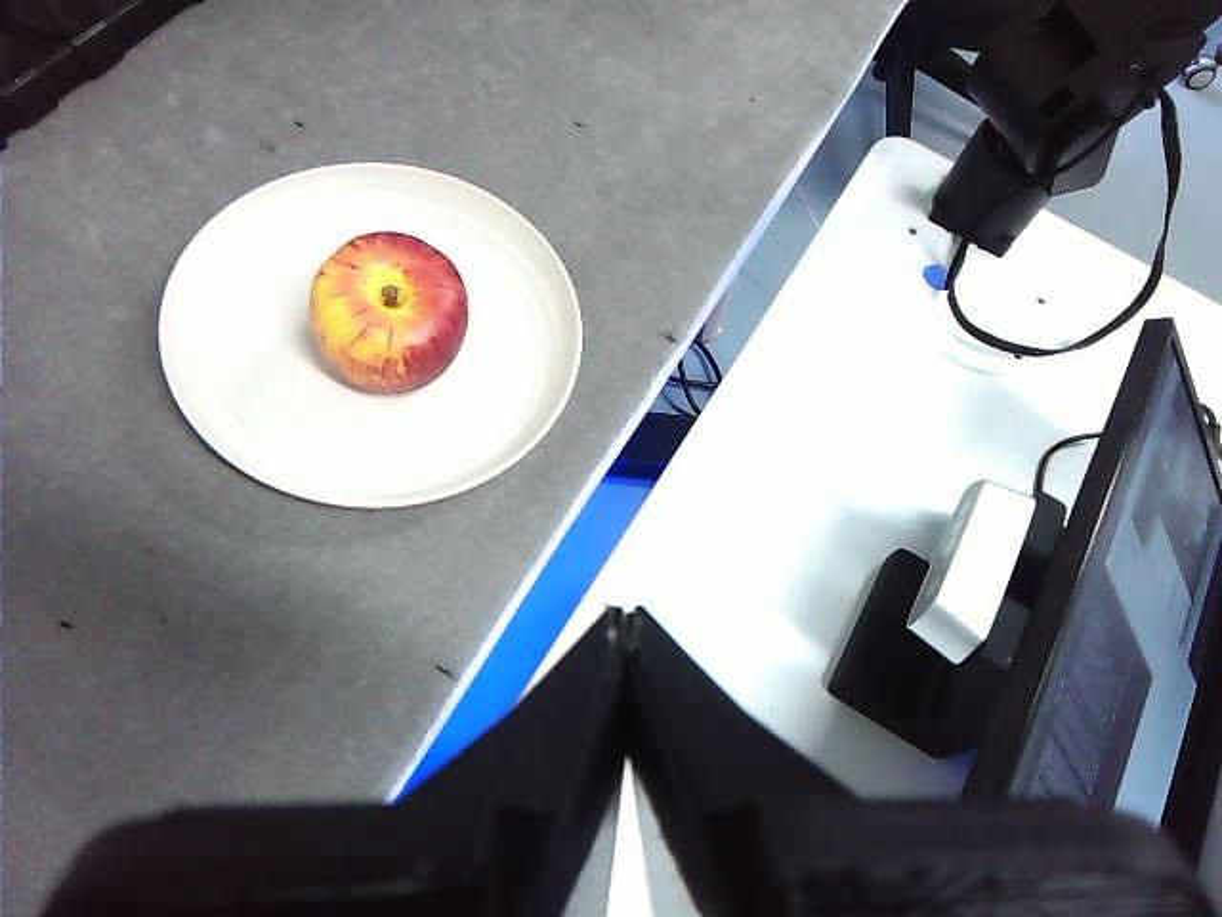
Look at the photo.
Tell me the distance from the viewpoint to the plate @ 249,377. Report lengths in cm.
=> Approximately 41.8 cm.
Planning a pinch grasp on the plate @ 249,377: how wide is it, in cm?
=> It's about 20.0 cm across.
